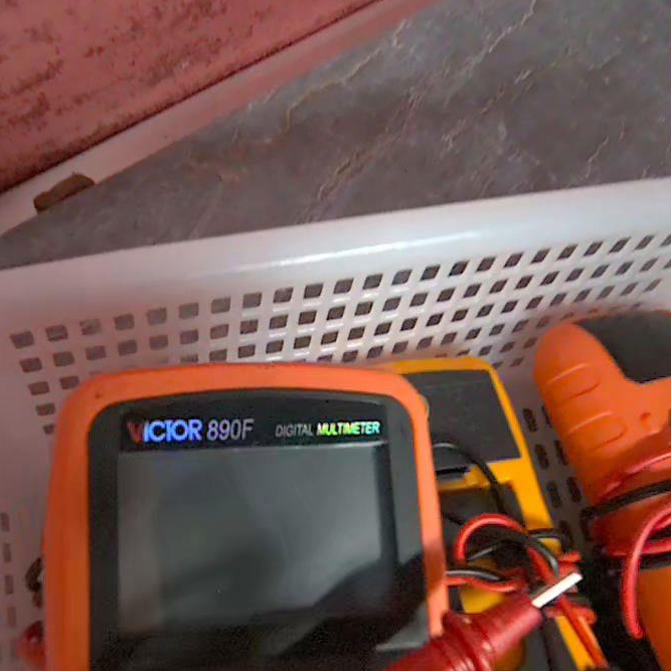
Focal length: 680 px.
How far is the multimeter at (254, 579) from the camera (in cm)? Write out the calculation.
Actual size ≈ 8.0 cm
Opposite edges: (45, 598), (442, 562)
Size in pixels = √((442 − 45)² + (598 − 562)²) = 399 px
Distance from the camera = focal length × actual size / size in pixels = 680 × 8.0 / 399 = 13.6 cm
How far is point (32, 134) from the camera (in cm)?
32.8
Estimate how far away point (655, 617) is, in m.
0.218
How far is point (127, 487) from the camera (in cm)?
13.2
